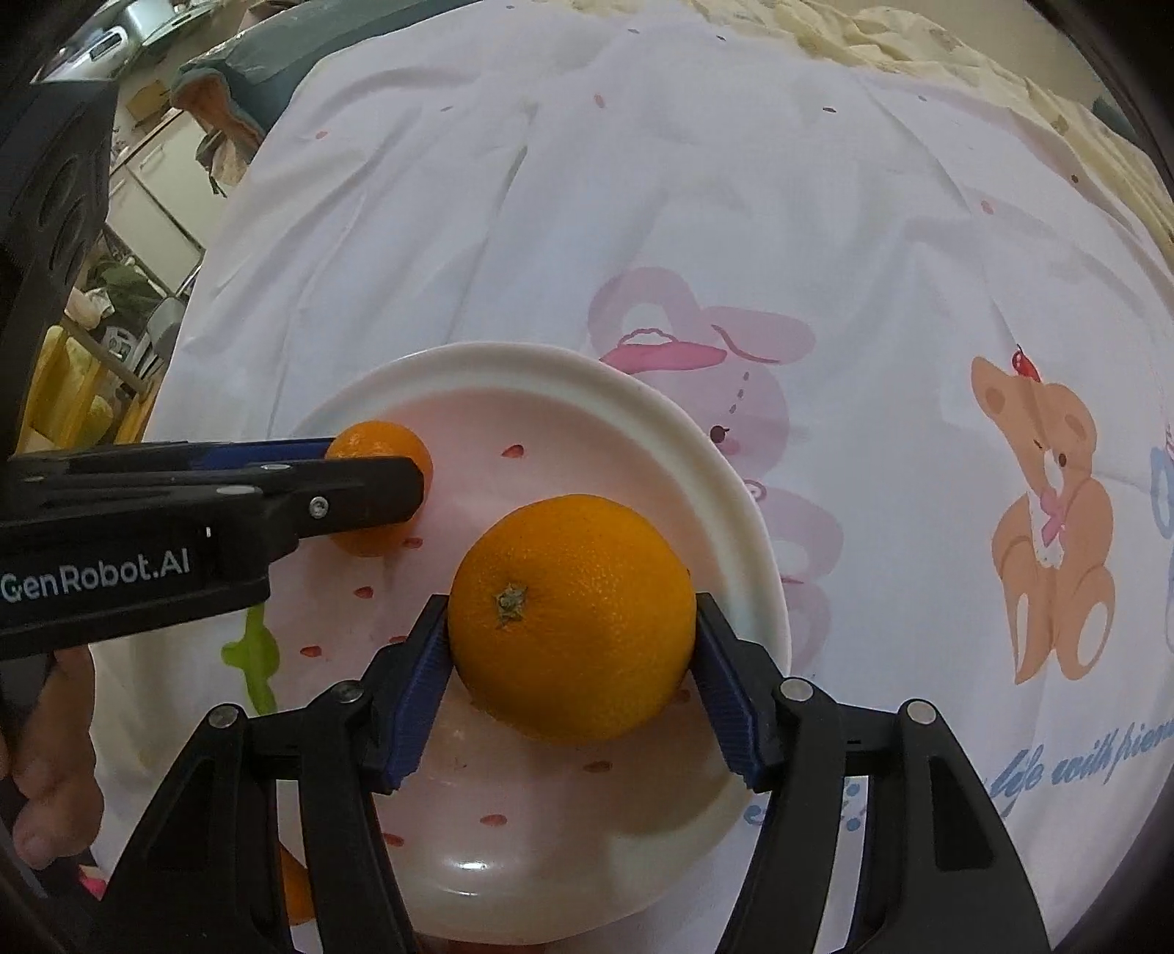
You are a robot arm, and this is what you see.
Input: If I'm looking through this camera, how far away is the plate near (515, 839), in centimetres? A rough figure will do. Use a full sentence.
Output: In camera coordinates, the plate near (515, 839) has a depth of 11cm.
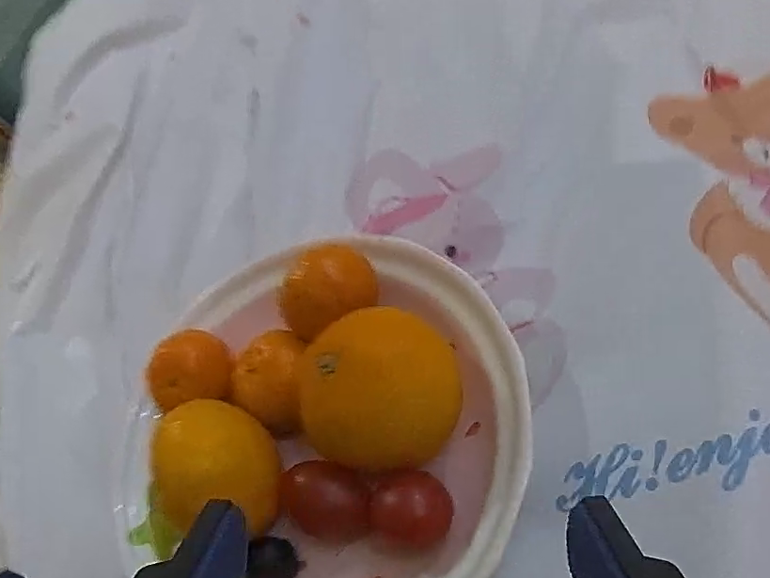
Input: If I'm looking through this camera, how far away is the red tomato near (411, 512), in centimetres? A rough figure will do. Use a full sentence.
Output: In camera coordinates, the red tomato near (411, 512) has a depth of 20cm.
